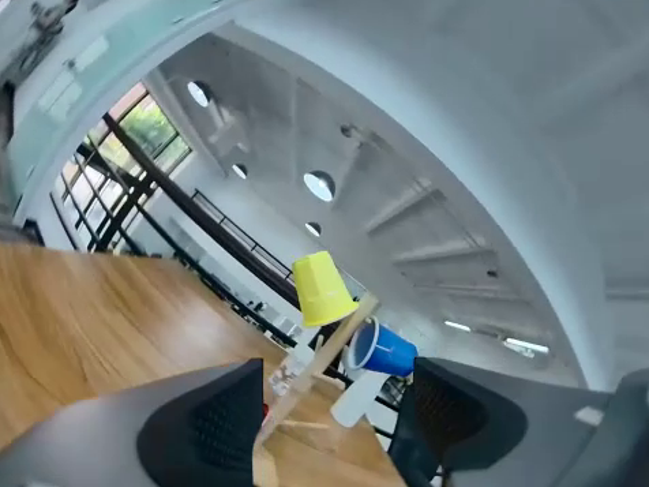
1. Guess the length of the yellow cup. No need to be exact. Say it as you would aloud.
seventy-six millimetres
2. How wide is the yellow cup from the gripper's point of view? No need to be exact. Say it as you would aloud.
fifty-one millimetres
3. Work out how far the yellow cup is from the camera's viewpoint. No need to be exact. Say it as you would aloud.
two hundred eighteen millimetres
